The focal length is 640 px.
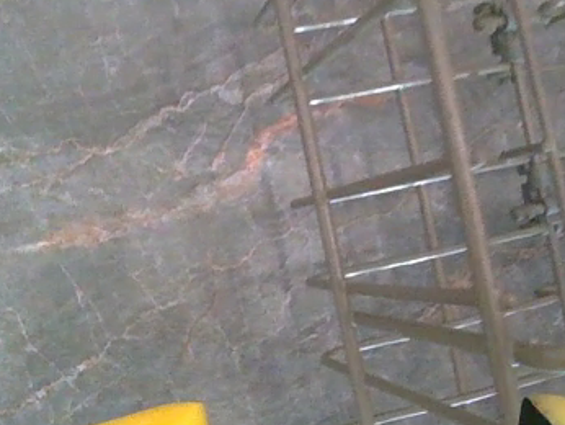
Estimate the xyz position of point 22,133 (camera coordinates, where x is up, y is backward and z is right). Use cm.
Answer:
(3.0, -25.5, -9.8)

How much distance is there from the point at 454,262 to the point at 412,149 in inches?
2.26

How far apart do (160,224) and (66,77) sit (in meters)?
0.068

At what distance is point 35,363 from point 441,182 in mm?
188

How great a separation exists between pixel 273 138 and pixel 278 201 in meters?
0.028

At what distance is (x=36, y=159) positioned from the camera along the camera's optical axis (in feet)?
0.837

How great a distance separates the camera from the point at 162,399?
26.0 centimetres

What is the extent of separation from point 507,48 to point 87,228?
0.220 meters

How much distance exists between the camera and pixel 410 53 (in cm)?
30.4

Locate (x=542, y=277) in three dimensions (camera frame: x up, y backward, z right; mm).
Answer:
(-33, -313, 132)

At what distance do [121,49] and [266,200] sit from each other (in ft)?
0.279

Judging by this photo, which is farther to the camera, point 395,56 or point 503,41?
point 503,41

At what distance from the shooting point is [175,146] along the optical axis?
0.885 feet

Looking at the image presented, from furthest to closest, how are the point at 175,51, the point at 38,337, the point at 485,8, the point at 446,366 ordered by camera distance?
1. the point at 485,8
2. the point at 446,366
3. the point at 175,51
4. the point at 38,337

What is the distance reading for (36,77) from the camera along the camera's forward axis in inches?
10.15

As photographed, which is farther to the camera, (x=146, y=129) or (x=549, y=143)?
(x=549, y=143)

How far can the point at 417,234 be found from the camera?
296 millimetres

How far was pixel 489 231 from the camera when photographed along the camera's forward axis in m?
0.308

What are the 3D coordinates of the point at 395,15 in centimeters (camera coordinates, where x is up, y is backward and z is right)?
(9.5, -30.3, 5.5)

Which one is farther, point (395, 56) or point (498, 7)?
point (498, 7)

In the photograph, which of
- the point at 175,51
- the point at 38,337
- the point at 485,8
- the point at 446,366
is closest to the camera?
the point at 38,337

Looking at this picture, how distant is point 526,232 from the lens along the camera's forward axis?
1.022 feet

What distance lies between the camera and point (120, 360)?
25.7 cm
